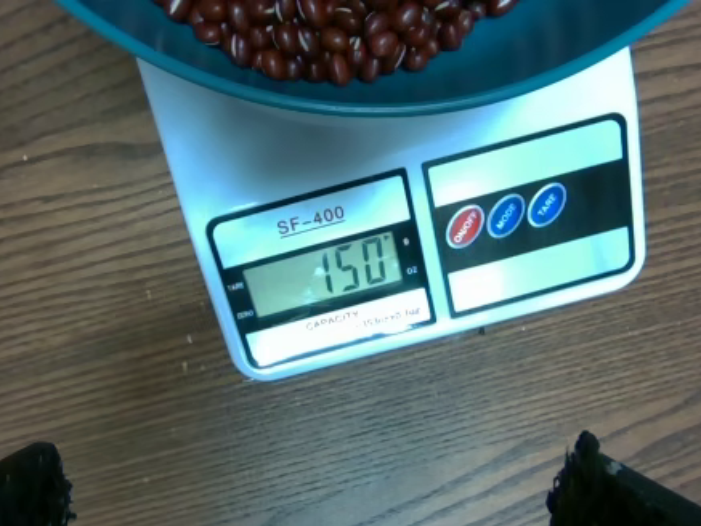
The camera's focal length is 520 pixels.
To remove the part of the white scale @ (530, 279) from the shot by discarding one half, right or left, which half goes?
Right.
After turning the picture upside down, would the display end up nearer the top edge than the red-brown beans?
Yes.
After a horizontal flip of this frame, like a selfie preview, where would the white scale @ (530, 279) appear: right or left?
Left.
